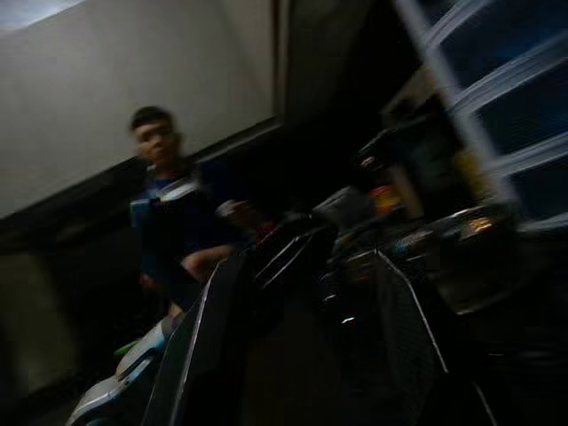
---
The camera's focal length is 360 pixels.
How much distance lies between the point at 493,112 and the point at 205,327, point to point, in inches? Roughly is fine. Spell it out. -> twenty-two inches
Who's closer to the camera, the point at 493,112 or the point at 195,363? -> the point at 195,363
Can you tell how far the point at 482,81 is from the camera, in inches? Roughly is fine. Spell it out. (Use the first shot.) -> twenty inches
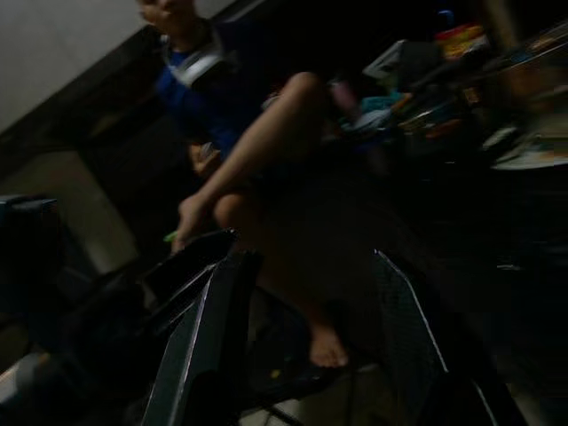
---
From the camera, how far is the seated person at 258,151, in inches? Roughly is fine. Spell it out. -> thirty-three inches
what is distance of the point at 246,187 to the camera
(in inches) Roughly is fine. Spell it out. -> thirty-five inches
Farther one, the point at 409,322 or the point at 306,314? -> the point at 306,314
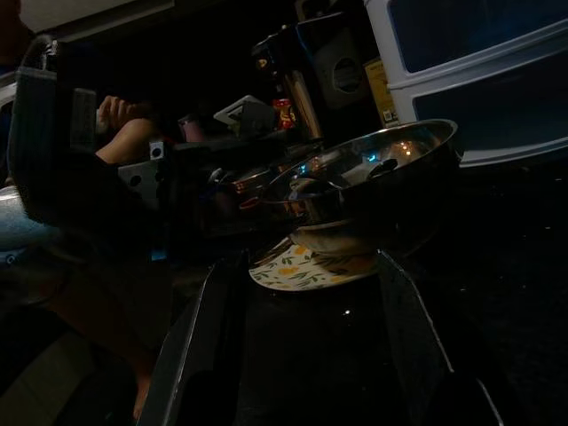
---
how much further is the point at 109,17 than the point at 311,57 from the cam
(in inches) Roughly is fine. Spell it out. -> thirteen inches
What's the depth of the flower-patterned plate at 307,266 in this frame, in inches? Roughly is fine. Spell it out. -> twelve inches
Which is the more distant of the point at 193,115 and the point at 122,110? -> the point at 193,115
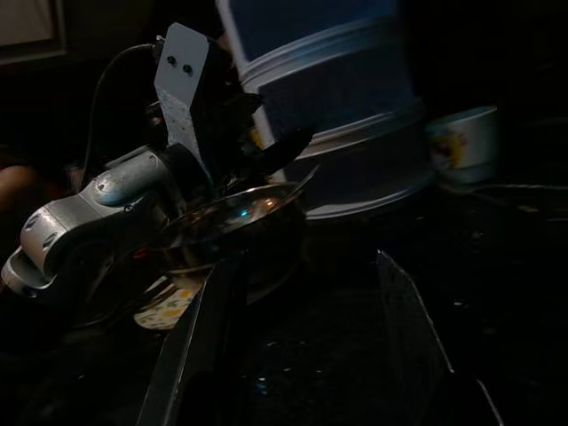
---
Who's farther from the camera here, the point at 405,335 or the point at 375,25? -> the point at 375,25
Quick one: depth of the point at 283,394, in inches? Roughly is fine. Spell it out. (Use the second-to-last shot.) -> seven inches
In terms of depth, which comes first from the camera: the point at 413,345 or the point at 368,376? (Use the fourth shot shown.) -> the point at 413,345
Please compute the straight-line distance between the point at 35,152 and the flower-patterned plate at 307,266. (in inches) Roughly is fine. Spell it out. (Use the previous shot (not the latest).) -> eight inches
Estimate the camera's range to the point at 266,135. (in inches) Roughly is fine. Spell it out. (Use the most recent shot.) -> nineteen inches
